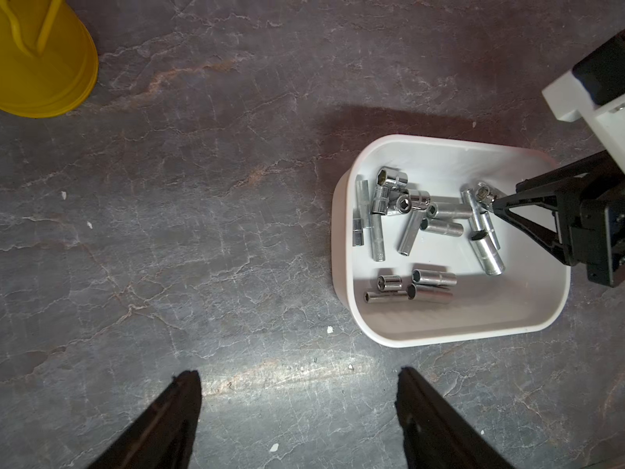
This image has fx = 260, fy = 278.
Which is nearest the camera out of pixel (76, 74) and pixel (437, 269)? Pixel (76, 74) is the nearer one.
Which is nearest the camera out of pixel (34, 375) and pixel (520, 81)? Pixel (34, 375) is the nearer one.
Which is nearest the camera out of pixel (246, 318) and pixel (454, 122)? Pixel (246, 318) is the nearer one.
